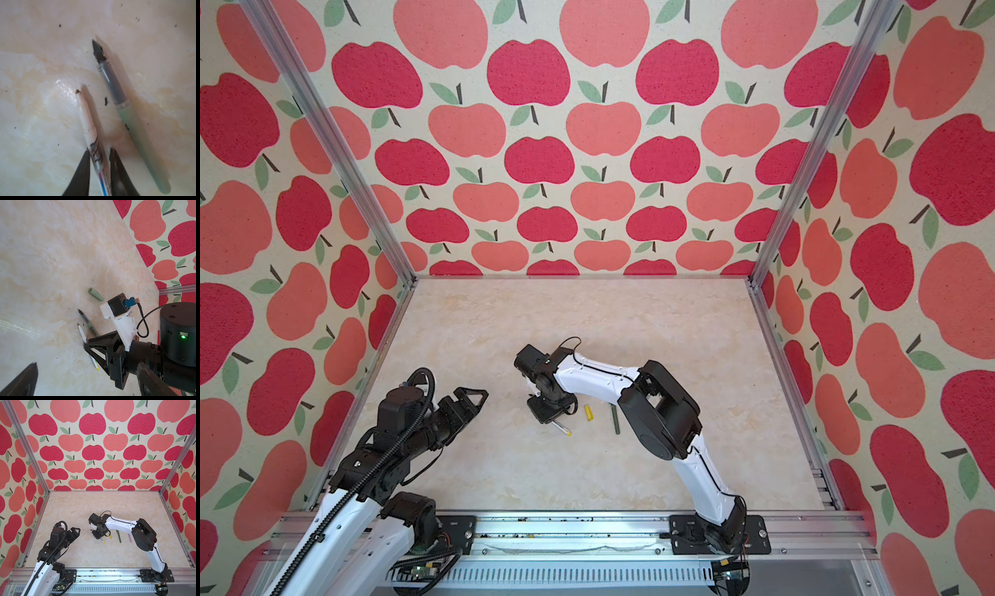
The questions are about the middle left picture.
**distance from fingertips to the pale green cap at column 95, row 294?**
9.2 inches

